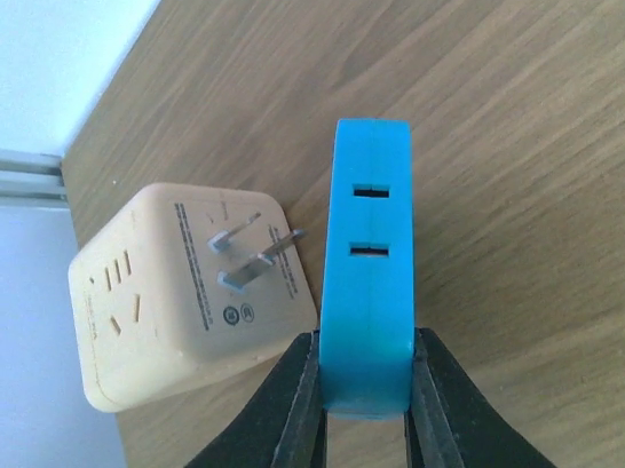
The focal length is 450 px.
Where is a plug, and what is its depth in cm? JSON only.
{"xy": [189, 290], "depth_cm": 12.3}
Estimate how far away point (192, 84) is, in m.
0.216
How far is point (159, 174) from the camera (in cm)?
22.8
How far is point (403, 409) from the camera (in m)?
0.080
